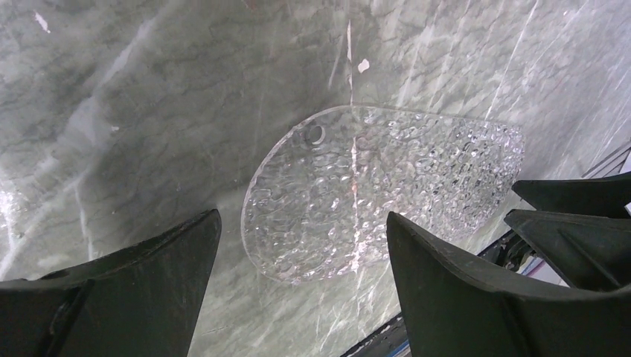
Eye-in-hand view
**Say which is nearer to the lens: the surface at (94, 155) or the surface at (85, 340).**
surface at (85, 340)

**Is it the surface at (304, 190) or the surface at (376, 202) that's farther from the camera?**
surface at (376, 202)

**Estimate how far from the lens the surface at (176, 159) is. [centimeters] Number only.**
13.0

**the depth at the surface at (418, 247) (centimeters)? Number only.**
10.3

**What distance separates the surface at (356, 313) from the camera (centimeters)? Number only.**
27.5

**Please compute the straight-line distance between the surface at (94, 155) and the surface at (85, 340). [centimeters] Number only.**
7.2

